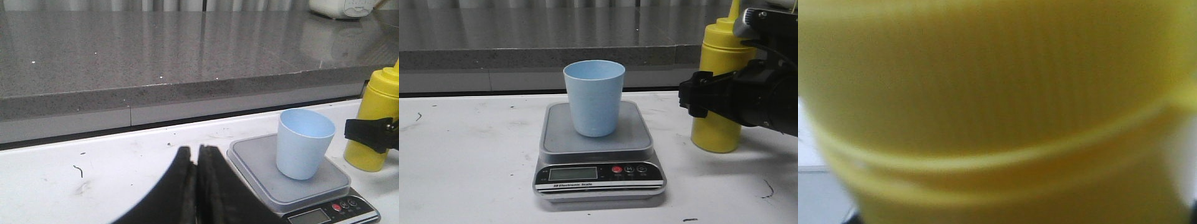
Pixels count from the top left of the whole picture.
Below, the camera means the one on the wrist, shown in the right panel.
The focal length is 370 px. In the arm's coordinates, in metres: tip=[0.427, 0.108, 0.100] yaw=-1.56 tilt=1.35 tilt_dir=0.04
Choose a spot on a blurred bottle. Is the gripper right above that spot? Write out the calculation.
Blurred bottle: pixel (1009, 89)
Going straight down, the gripper lands at: (1032, 213)
Offset right in the image ≈ -0.011 m
Offset up in the image ≈ 0.090 m
Image right, in the arm's axes = (cos(yaw), sin(yaw)) = (cos(-1.56), sin(-1.56)) = (0.011, -1.000)
Image up, in the arm's axes = (-sin(yaw), cos(yaw)) = (1.000, 0.011)
Move = offset right × image right + offset up × image up = -0.011 × (0.011, -1.000) + 0.090 × (1.000, 0.011) = (0.090, 0.012) m
New position = tip + move = (0.427, 0.108) + (0.090, 0.012) = (0.517, 0.120) m
Distance to move = √(0.090² + 0.012²) = 0.091 m
Lined up (within 0.02 m)? 0.091 ≥ 0.02, so no
